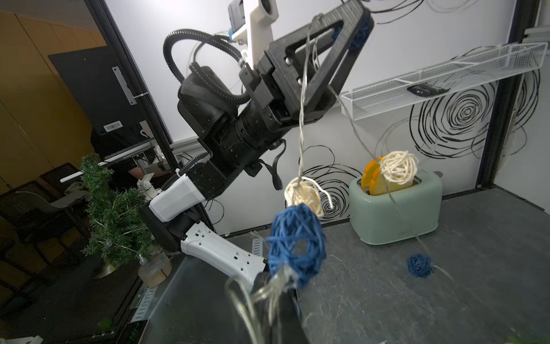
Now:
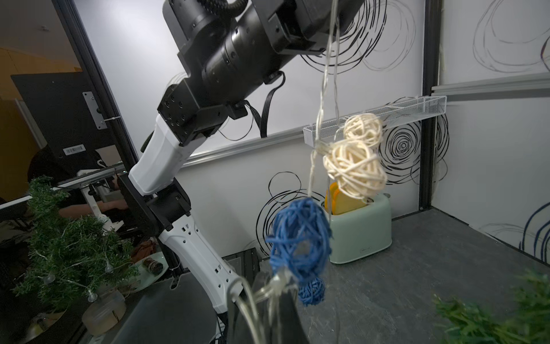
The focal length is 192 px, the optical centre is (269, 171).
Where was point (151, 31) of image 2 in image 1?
out of view
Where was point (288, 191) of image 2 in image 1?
[319, 165]
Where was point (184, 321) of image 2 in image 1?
[221, 284]
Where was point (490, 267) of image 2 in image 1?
out of view
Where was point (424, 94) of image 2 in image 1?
[511, 39]
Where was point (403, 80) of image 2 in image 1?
[482, 23]
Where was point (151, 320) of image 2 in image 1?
[193, 279]
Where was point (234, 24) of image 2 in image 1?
moved
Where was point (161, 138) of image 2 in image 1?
moved
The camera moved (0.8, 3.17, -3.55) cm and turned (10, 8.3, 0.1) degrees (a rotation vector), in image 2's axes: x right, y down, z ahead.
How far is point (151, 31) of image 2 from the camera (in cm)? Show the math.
Same point in image 1: out of view, so can't triangulate
Depth by eye ≈ 52.5 cm
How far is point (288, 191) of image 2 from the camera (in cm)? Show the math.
Same point in image 1: (319, 165)
Lens distortion: small
With the camera's turn undone = (319, 165) rotated by (-10, -8.3, -0.1) degrees = (290, 198)
Disparity in y = 198 − 191 = 7 px, too small to triangulate
Depth by eye ≈ 71.6 cm
